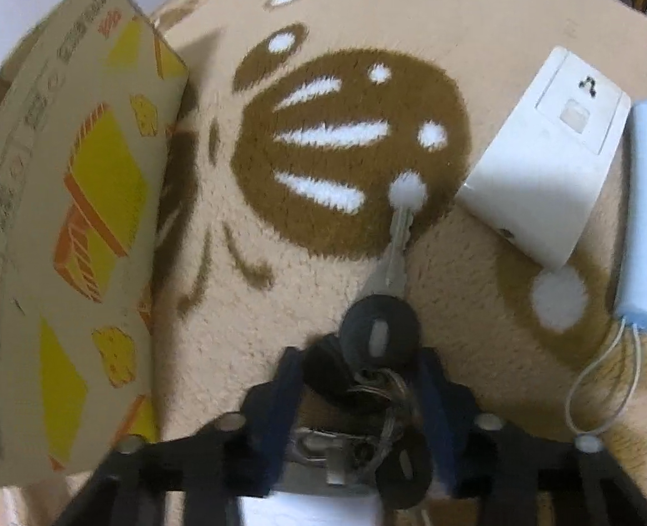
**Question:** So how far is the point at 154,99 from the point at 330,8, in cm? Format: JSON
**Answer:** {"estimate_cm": 12.7}

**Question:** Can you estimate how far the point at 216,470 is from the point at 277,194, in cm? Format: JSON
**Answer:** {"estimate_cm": 11.7}

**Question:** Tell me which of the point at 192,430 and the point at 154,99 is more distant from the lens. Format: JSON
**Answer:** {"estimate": "point at 154,99"}

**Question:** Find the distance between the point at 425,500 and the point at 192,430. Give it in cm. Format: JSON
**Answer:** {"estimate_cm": 10.6}

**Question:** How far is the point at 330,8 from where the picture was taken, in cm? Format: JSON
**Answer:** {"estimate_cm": 18.4}

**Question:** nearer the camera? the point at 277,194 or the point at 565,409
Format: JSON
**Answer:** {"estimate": "point at 565,409"}

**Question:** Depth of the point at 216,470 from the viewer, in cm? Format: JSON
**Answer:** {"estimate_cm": 6.3}

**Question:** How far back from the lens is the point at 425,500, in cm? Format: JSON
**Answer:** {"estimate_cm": 10.4}

